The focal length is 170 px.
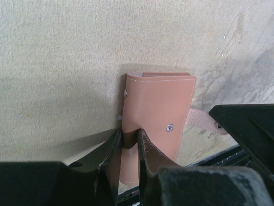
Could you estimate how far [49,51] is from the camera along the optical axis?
0.101 metres

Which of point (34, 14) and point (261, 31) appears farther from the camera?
point (261, 31)

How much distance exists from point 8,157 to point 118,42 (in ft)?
0.358

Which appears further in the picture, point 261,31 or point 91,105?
point 261,31

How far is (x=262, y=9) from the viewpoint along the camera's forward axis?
0.200m

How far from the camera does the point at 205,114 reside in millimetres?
180

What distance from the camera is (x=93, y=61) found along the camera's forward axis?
0.117 metres

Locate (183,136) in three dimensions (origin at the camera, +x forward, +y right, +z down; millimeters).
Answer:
(210, 56, 40)

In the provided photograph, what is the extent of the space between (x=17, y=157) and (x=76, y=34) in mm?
93

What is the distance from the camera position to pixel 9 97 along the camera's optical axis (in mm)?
99

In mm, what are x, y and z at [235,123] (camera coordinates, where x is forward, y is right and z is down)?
(158, 92, 18)

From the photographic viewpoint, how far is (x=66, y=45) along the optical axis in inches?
4.12

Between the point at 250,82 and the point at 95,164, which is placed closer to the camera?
the point at 95,164

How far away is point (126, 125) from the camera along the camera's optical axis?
0.140m

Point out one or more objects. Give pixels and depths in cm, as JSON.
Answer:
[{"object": "cover", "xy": [158, 111], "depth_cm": 14.8}]

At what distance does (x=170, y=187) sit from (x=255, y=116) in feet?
0.500

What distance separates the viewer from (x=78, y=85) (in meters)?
0.118

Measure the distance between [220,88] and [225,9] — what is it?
9.2 cm
